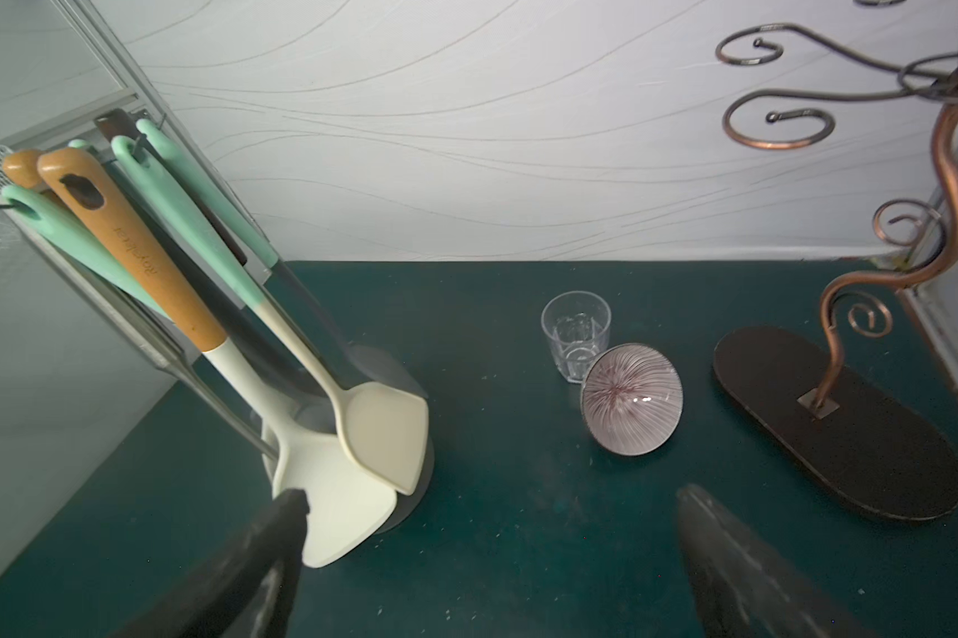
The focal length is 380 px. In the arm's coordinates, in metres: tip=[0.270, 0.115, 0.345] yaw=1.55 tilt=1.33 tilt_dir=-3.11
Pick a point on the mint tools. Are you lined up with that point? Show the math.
Mint tools: pixel (193, 230)
Spot straight below the gripper: below the image
Offset right in the image ≈ -0.178 m
Offset up in the image ≈ 0.154 m
Image right, in the arm's axes = (cos(yaw), sin(yaw)) = (cos(1.55), sin(1.55)) = (0.021, 1.000)
Image up, in the arm's axes = (-sin(yaw), cos(yaw)) = (-1.000, 0.021)
Move = offset right × image right + offset up × image up = -0.178 × (0.021, 1.000) + 0.154 × (-1.000, 0.021) = (-0.158, -0.175) m
Target = tip + move = (0.270, 0.115) + (-0.158, -0.175) = (0.112, -0.060) m
Distance to move = √((-0.158)² + (-0.175)²) = 0.236 m
Lined up (within 0.02 m)? 0.236 ≥ 0.02, so no
